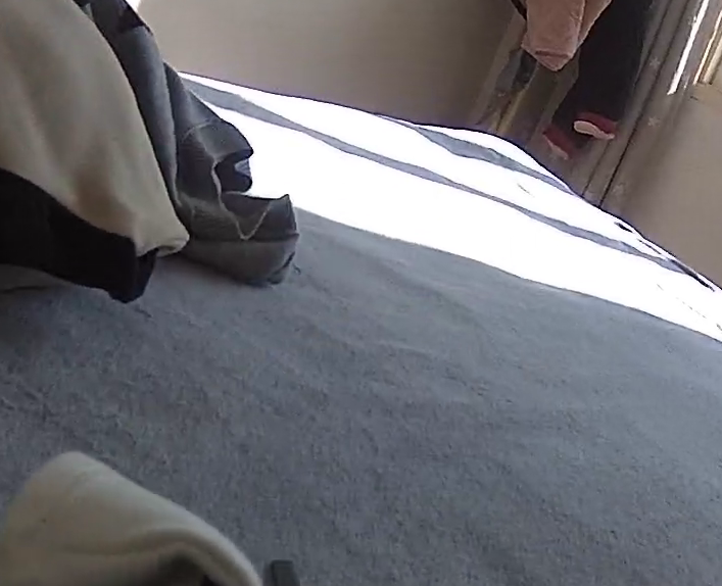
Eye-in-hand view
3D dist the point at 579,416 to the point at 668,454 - 3.0 inches
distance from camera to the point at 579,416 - 18.8 inches
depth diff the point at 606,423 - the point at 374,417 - 5.4 inches
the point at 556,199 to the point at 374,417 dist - 41.4 inches
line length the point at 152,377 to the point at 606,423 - 12.5 inches
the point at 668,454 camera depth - 19.2 inches
